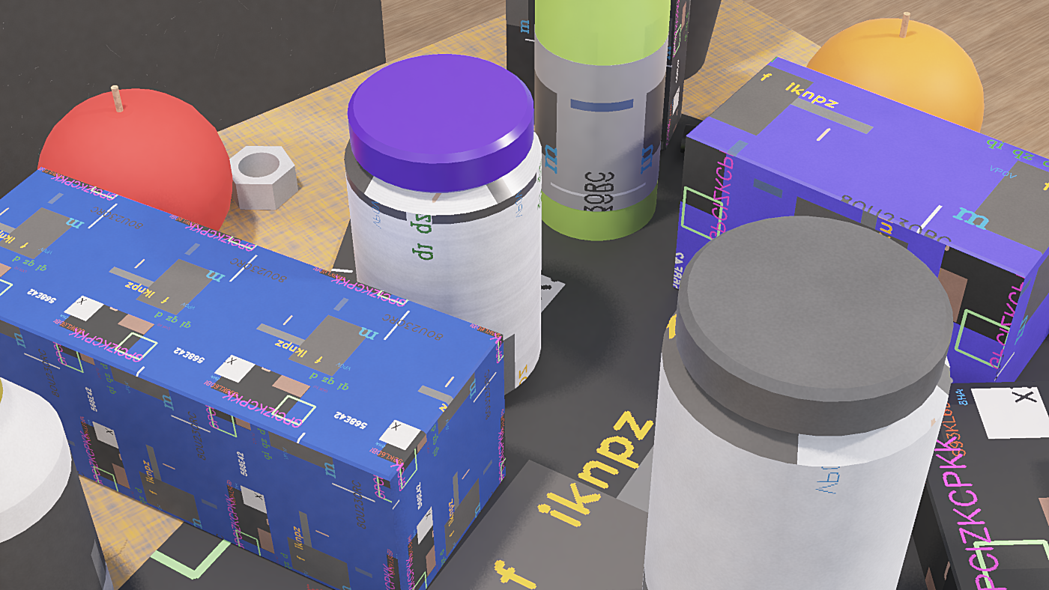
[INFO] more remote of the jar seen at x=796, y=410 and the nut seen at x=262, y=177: The nut
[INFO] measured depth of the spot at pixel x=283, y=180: 60.1 cm
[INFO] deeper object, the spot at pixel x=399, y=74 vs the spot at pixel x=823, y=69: The spot at pixel x=823, y=69
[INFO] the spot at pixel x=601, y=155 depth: 56.0 cm
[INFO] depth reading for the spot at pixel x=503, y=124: 45.5 cm
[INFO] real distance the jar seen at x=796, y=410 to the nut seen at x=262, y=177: 33.3 cm
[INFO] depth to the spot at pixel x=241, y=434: 43.2 cm
